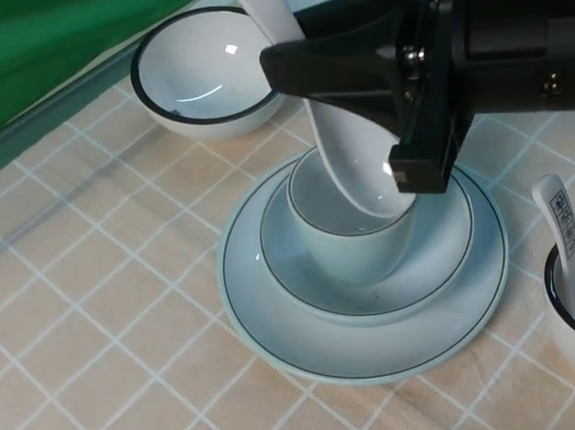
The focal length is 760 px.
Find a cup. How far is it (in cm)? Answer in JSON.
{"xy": [359, 241], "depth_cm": 39.8}
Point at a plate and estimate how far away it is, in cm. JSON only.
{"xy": [336, 354], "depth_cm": 44.1}
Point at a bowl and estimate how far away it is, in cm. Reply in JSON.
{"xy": [204, 93], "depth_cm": 56.3}
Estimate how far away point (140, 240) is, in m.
0.517
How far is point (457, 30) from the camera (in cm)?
29.2
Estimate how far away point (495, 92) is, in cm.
30.0
